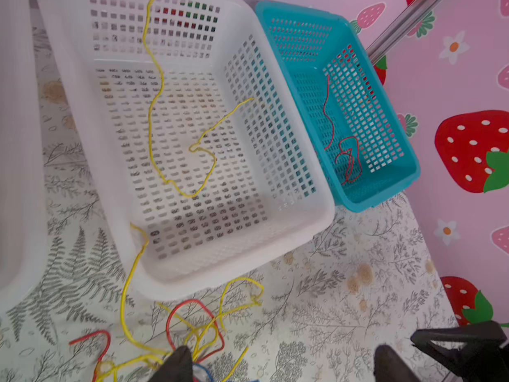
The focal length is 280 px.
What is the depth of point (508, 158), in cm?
57.2
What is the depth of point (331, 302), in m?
0.464
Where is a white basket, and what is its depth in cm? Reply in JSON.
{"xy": [262, 206], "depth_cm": 44.2}
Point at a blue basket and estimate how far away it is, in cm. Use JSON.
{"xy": [315, 42], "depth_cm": 57.7}
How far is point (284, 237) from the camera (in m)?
0.324
